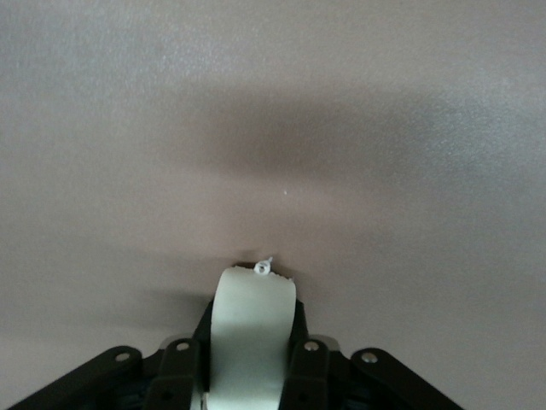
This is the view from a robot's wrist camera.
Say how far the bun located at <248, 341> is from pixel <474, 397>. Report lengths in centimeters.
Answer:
~13.2 cm
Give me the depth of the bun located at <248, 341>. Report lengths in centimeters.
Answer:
That's 12.2 cm.
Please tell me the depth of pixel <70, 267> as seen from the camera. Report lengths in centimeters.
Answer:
Its depth is about 14.1 cm.
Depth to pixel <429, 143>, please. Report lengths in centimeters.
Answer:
Close to 12.8 cm.
